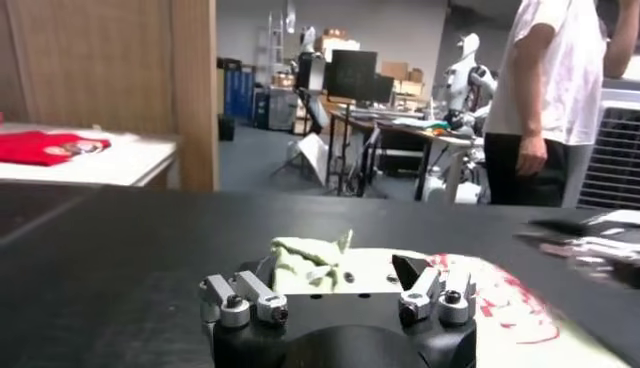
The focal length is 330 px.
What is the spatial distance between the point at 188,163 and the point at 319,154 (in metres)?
2.375

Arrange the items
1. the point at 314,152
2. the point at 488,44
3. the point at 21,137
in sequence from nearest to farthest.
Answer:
the point at 21,137 → the point at 314,152 → the point at 488,44

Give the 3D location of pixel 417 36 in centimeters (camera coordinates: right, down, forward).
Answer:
(203.5, -311.9, 686.6)

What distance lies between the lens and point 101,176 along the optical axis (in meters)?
0.677

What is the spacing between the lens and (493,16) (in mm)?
6513

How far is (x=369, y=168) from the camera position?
3696 mm

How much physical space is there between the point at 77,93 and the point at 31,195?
0.882 metres

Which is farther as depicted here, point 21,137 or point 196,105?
point 196,105

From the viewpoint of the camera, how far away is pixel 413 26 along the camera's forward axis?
681.0cm

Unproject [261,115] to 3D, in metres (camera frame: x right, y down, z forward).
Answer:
(-1.216, -1.431, 6.759)

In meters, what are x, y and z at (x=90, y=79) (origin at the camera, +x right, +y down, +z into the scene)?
(-0.869, -0.399, 1.229)

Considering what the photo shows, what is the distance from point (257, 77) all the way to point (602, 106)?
269.13 inches

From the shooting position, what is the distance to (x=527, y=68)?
1.036 metres

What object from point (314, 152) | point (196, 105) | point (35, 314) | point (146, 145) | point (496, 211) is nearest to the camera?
point (35, 314)

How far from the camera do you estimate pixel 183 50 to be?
1170 mm

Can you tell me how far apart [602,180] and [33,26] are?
2.094m

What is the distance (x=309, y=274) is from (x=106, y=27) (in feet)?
4.384

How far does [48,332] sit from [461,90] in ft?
9.634

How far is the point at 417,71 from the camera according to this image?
264.58 inches

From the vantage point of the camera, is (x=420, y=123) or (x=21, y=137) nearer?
(x=21, y=137)

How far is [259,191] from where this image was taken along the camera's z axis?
10.005ft

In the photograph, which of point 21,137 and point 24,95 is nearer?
point 21,137

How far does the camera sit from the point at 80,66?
1204 millimetres
